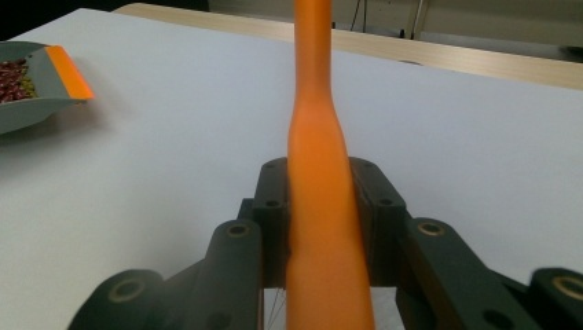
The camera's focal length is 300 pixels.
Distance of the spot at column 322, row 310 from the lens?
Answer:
2.8 inches
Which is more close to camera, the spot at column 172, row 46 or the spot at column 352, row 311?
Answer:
the spot at column 352, row 311
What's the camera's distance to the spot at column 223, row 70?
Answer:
13.2 inches
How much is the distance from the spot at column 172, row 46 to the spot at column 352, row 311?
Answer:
16.0 inches
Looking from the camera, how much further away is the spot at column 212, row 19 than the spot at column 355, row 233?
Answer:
15.7 inches
